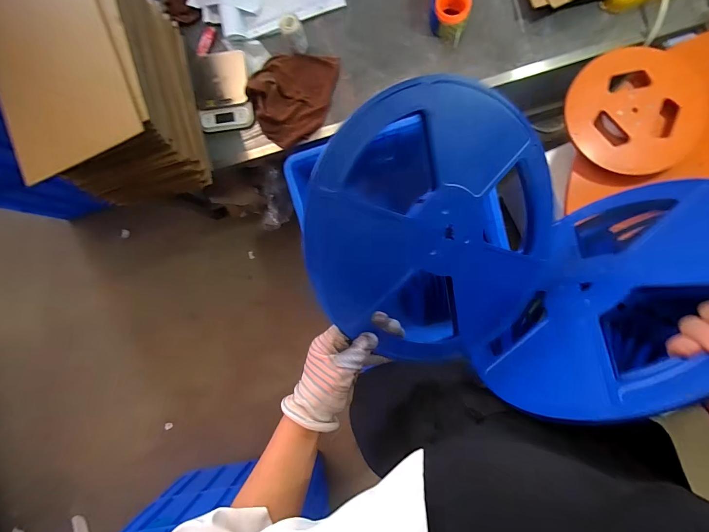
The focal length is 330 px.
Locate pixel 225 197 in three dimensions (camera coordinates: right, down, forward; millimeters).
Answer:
(-452, -237, 1159)

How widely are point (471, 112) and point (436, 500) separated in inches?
14.44

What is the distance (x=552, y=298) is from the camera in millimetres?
411

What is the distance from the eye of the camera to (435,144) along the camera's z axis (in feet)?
1.191

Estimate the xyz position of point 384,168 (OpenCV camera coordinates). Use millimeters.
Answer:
(31, -103, 350)

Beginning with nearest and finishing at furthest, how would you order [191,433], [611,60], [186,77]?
1. [611,60]
2. [186,77]
3. [191,433]

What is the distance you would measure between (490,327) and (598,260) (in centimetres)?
15.3

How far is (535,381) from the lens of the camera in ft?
1.164

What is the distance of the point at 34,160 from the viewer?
75.0 centimetres

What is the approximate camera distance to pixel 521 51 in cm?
82.0

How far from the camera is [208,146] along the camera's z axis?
895mm

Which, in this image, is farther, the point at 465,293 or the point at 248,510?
the point at 465,293

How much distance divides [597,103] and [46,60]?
126.0cm

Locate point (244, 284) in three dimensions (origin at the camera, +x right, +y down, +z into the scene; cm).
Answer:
(-52.9, 9.2, 158.4)

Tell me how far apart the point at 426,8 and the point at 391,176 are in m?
0.768

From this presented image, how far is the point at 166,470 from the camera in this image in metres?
1.528

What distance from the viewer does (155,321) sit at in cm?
135.5

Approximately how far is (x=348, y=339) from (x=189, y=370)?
137.9cm

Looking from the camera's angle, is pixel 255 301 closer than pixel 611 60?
No

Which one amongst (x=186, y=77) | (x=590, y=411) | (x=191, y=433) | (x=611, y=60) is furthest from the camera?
(x=191, y=433)

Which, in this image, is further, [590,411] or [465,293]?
[465,293]

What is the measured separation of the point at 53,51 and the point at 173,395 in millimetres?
1283

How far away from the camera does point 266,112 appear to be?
0.837 m
